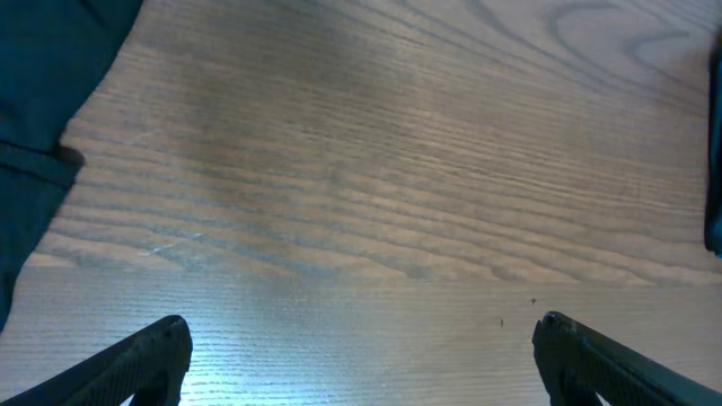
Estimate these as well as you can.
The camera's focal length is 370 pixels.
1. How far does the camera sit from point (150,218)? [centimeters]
about 23.3 centimeters
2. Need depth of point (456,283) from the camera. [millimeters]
about 305 millimeters
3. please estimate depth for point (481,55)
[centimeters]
about 32.3 centimeters
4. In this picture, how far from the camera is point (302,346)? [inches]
about 10.3 inches
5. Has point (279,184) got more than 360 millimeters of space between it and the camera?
no
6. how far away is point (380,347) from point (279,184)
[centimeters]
about 14.6 centimeters
